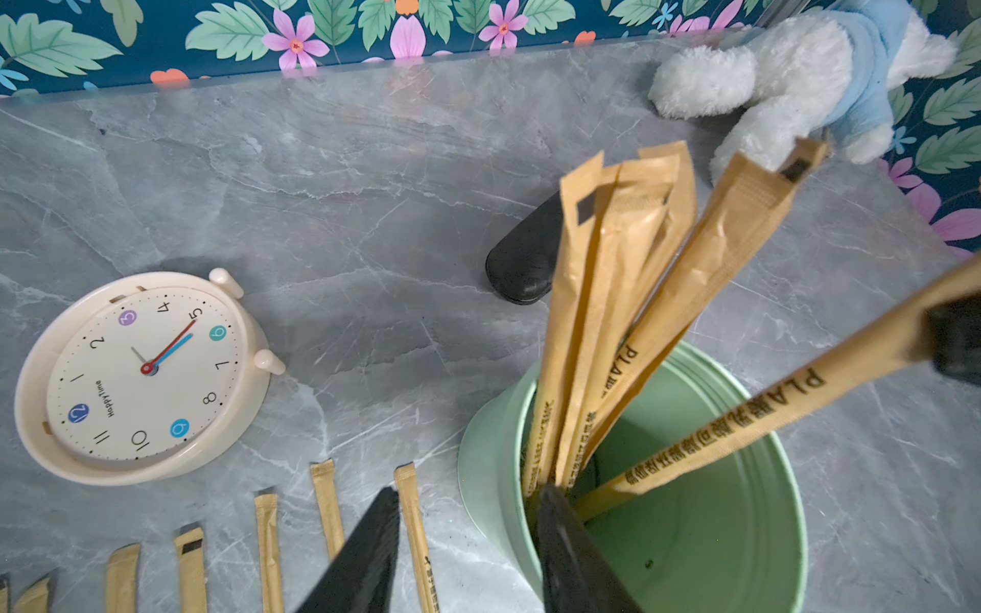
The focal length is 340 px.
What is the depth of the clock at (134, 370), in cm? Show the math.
Real span: about 12.9 cm
Edge pixels: (91, 292), (190, 470)
Span in pixels = sqrt((190 - 91)^2 + (470 - 292)^2) = 204 px
Distance from the camera = focal length * real span / span in pixels = 340 * 12.9 / 204 = 21.5 cm
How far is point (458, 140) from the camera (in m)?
0.365
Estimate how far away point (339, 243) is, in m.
0.302
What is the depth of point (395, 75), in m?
0.389
